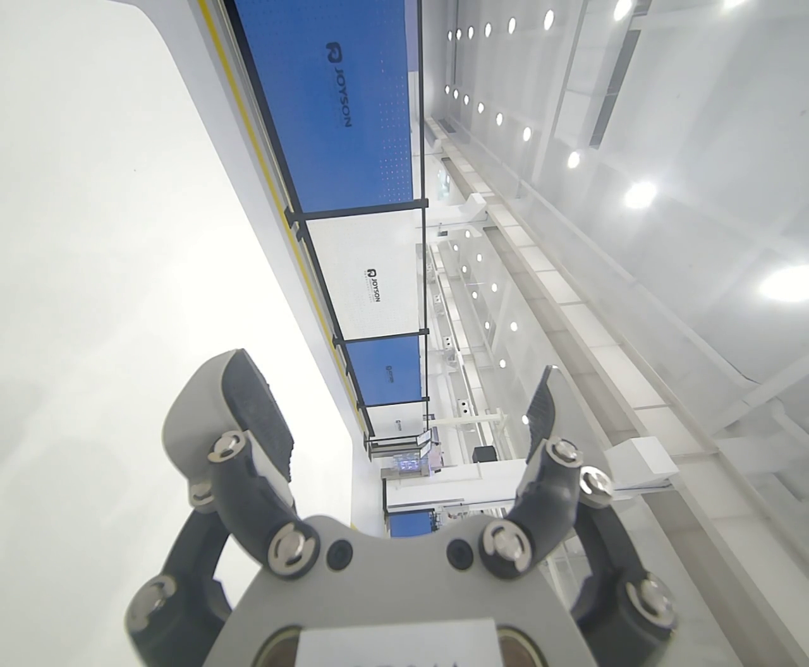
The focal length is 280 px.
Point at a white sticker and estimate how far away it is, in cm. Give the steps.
Pixel: (450, 642)
Edges: (299, 642), (497, 642)
Size in the image = 497 − 299 = 198 px
True size ≈ 3.3 cm
Distance from the camera = focal length × true size ÷ size in the image = 280 × 3.3 ÷ 198 = 4.7 cm
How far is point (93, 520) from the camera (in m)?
0.179
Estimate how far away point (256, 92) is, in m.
1.654
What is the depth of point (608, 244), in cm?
354.7
